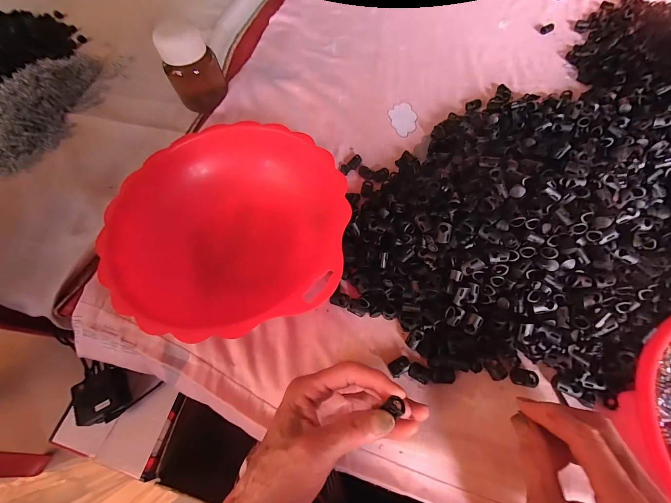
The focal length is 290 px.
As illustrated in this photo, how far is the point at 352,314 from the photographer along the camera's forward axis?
305 mm

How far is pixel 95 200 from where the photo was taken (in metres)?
0.397

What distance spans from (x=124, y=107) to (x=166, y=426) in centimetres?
57.4

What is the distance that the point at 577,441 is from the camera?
18.6cm

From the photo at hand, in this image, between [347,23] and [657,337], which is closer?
[657,337]

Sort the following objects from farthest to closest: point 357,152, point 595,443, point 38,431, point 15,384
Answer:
point 38,431 → point 15,384 → point 357,152 → point 595,443

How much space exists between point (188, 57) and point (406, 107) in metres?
0.310

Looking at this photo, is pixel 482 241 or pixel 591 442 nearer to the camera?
pixel 591 442

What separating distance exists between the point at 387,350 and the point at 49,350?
1121 millimetres

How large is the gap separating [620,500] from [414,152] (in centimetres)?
36.7

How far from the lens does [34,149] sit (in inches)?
17.42

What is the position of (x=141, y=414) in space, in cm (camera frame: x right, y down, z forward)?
(-37.8, 31.7, 57.4)

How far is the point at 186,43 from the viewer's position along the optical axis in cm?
39.1

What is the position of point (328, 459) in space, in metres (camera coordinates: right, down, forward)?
(-0.004, 0.136, 0.191)

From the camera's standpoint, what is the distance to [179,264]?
1.099ft

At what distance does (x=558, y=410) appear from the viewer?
0.205m

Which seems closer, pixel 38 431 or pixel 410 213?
pixel 410 213

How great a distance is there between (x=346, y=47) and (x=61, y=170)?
48.7 cm

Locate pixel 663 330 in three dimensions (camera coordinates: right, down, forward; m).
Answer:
(0.284, 0.068, 0.255)

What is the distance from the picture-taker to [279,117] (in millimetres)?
450

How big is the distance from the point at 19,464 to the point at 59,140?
2.401 feet

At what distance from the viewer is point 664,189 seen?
0.324m

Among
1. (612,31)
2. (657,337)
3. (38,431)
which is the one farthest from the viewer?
(38,431)
